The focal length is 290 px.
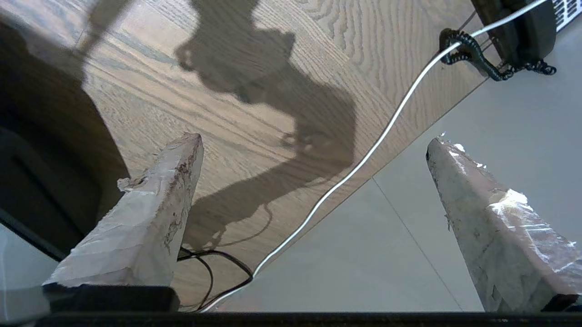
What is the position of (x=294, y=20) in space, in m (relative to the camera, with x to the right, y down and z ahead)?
(0.002, -0.221, 0.444)

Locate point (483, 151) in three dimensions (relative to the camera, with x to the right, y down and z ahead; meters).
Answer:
(0.367, -0.027, 0.564)

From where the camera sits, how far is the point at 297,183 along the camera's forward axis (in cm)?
66.0

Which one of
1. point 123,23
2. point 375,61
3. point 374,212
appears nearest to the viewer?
point 123,23

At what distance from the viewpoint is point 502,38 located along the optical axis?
0.50 m

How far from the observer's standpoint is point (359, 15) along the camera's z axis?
18.29 inches

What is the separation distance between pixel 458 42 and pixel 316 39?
253 mm

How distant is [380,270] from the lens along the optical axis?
2.009 ft

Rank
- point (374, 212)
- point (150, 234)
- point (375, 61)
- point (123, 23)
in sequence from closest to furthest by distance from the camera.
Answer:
1. point (150, 234)
2. point (123, 23)
3. point (375, 61)
4. point (374, 212)

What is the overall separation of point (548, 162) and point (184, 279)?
0.84m

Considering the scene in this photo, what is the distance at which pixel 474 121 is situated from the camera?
1.981 feet

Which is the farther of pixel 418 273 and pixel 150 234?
pixel 418 273

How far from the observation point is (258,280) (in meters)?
0.86

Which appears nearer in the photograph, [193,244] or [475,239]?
[475,239]

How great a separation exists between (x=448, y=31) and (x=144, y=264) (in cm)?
60.2

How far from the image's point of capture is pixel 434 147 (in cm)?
11.7

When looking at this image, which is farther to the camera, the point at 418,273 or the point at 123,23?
the point at 418,273

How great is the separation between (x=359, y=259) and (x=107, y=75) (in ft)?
1.94

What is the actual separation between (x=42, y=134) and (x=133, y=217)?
0.49m

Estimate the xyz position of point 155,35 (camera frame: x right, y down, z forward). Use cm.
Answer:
(-19.2, -18.3, 40.6)

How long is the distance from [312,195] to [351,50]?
1.101 ft

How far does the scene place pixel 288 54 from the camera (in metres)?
0.47

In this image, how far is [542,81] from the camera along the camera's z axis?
54.1 centimetres
